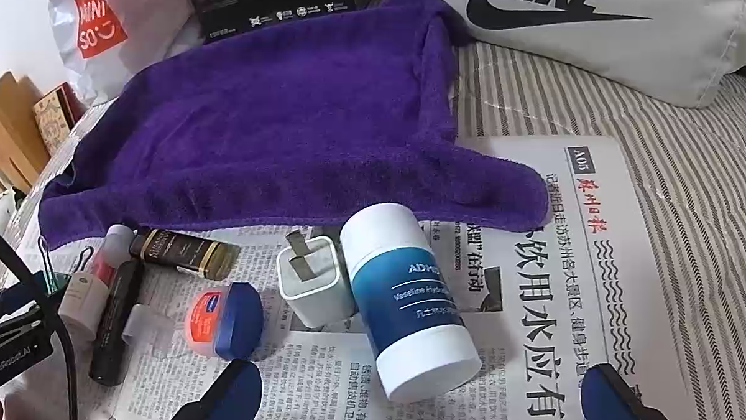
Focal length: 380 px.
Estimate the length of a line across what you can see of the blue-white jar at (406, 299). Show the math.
Physical size ~ 3.3 cm
Endpoints: (362, 317), (446, 284)
Size in pixels = sqrt((446 - 362)**2 + (317 - 284)**2) = 90 px
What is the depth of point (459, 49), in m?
0.299
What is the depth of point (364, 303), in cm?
14.1
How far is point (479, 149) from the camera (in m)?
0.218
